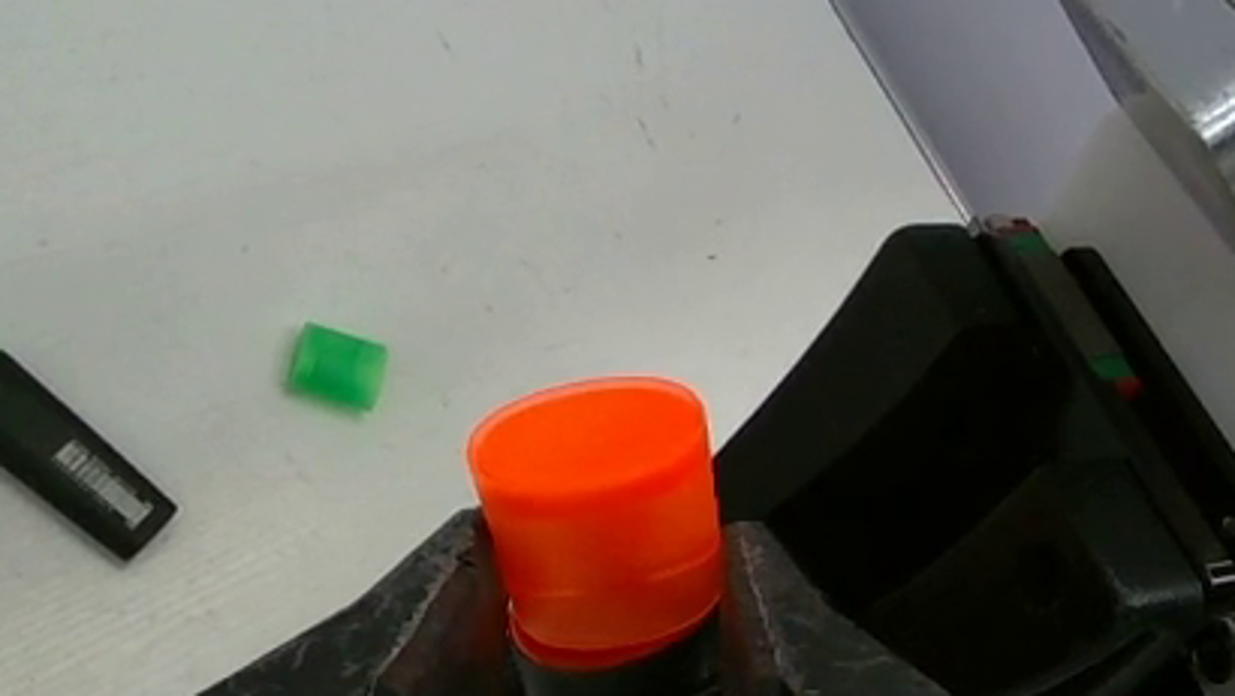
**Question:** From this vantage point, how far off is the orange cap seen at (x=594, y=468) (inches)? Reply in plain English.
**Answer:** The orange cap seen at (x=594, y=468) appears at a camera distance of 5.0 in.

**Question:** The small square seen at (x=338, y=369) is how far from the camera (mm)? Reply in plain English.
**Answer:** Relative to the camera, the small square seen at (x=338, y=369) sits at a depth of 426 mm.

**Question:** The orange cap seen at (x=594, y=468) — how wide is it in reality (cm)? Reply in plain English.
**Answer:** The width of the orange cap seen at (x=594, y=468) is 2.5 cm.

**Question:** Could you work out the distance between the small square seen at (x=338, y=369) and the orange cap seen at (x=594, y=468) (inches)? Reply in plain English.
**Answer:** Measured point to point, the small square seen at (x=338, y=369) and the orange cap seen at (x=594, y=468) are 12.5 in apart.

